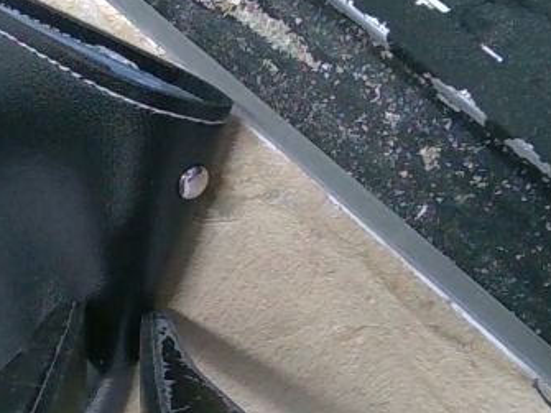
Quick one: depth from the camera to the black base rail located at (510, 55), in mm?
Close to 114 mm.
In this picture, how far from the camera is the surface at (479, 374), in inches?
About 5 in.
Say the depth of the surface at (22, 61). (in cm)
About 13 cm.
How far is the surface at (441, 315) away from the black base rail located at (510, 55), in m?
They're about 0.04 m apart.
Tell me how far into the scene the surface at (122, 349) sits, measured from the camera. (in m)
0.14 m from the camera.
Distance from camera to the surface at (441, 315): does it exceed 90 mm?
yep
